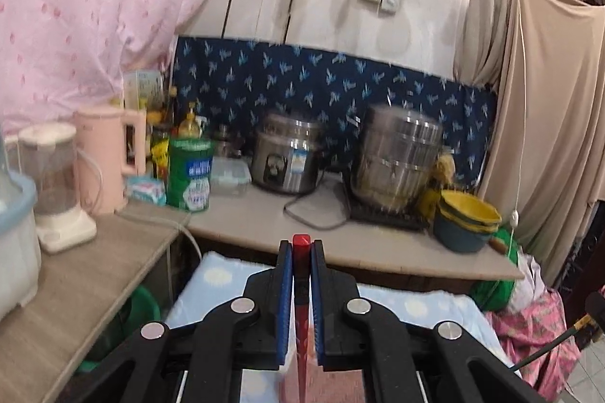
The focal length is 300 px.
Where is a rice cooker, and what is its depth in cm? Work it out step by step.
Position in the image: (288, 160)
Opposite edges: (281, 193), (294, 114)
Apparent span = √((294 - 281)² + (193 - 114)²) = 80 px
True span ≈ 26.2 cm
Depth = focal length · true span / apparent span = 300 · 26.2 / 80 = 98.2 cm
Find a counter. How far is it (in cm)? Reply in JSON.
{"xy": [252, 220], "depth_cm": 80.0}
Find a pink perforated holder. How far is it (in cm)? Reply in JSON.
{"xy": [339, 392], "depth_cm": 29.1}
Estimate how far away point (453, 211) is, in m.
0.812
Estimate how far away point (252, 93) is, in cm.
118.2
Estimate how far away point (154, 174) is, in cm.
84.3
